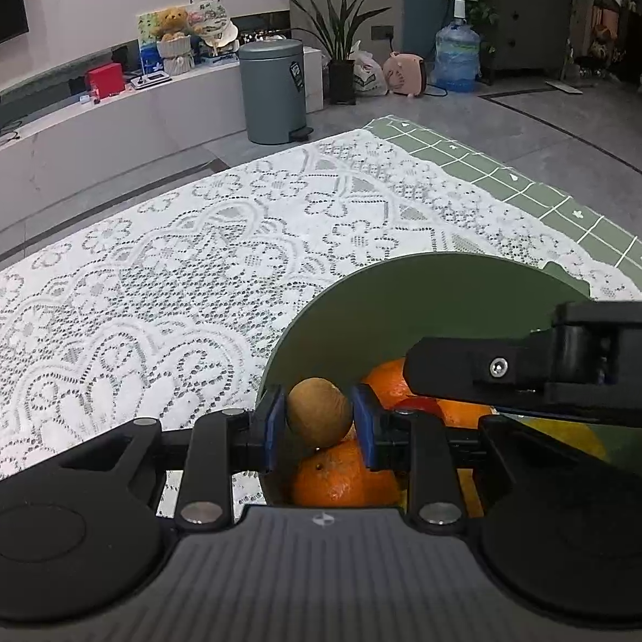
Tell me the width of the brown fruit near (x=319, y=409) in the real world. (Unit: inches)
Approximately 1.0 in.
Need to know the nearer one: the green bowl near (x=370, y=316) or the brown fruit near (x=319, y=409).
The brown fruit is closer.
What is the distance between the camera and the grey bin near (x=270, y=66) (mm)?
Depth: 1298 mm.
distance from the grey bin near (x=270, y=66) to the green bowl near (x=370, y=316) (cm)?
That's roughly 139.0 cm.
